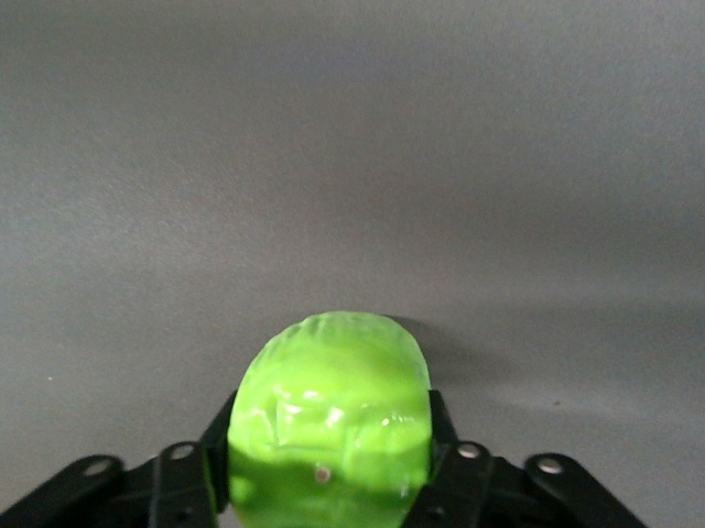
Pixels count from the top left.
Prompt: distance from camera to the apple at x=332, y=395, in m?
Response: It's 0.112 m away.

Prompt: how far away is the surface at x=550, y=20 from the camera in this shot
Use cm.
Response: 16.9 cm, roughly.

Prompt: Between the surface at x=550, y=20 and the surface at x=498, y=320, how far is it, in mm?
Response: About 122 mm.

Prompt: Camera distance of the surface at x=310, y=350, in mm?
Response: I'd say 122 mm.

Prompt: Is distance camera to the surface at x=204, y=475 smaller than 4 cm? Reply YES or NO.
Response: NO.

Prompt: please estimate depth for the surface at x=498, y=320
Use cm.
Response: The surface at x=498, y=320 sits about 17.1 cm away.

